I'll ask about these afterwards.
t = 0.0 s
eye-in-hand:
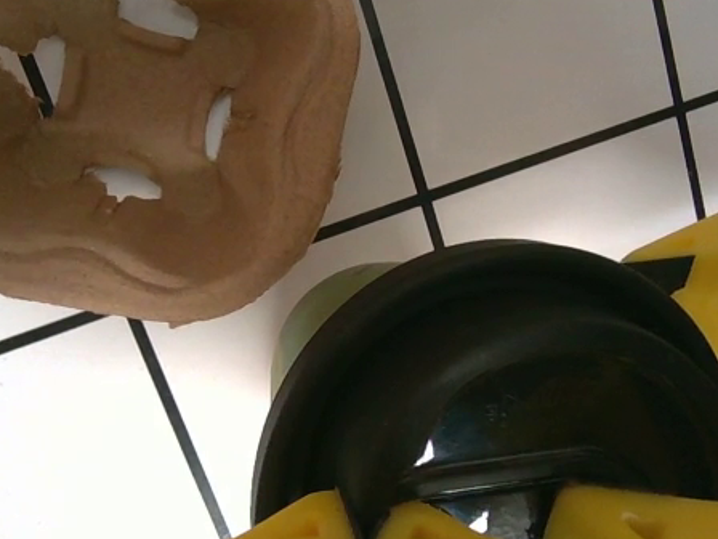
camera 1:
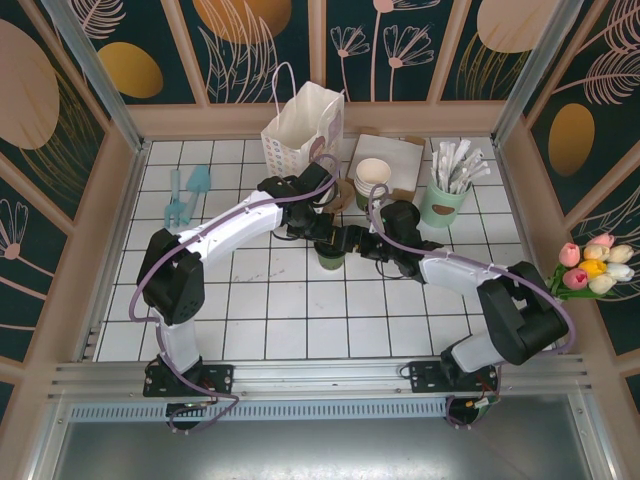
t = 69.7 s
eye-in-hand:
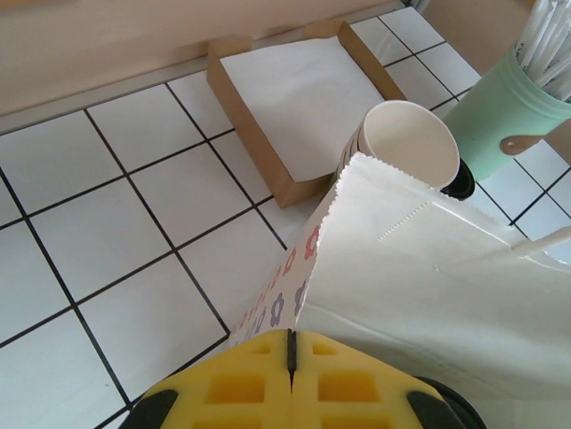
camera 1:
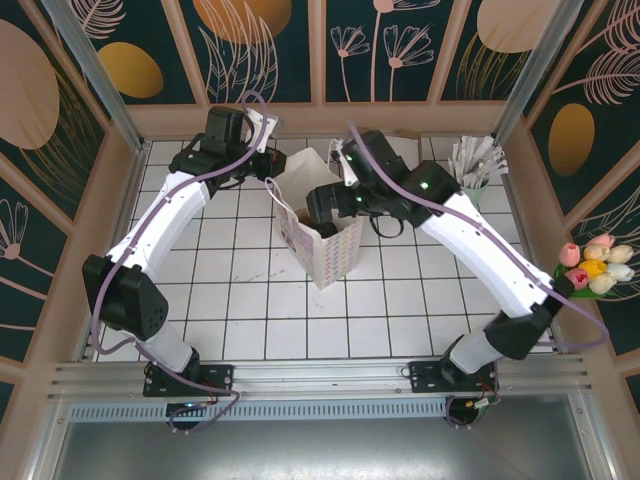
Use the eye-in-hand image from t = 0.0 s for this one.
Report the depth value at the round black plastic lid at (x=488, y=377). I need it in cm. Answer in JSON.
{"answer_cm": 8.8}

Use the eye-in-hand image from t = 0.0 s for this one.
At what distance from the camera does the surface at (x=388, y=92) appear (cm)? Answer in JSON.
{"answer_cm": 20.4}

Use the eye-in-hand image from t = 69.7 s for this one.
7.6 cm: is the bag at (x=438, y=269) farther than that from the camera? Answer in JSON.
{"answer": true}

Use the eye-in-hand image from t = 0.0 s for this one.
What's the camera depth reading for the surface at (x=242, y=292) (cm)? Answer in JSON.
{"answer_cm": 15.7}

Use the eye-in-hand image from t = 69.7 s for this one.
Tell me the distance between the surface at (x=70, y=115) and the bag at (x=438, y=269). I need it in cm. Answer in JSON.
{"answer_cm": 41.2}

